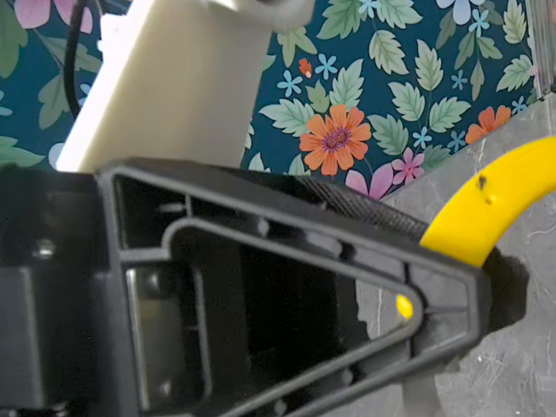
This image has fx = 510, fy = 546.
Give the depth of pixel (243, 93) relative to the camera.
17.3cm

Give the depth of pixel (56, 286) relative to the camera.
12.1cm

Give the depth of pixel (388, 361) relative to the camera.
11.6cm

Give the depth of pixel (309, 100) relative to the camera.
73.1cm

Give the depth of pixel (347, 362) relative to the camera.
11.9cm

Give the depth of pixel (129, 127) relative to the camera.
15.2cm

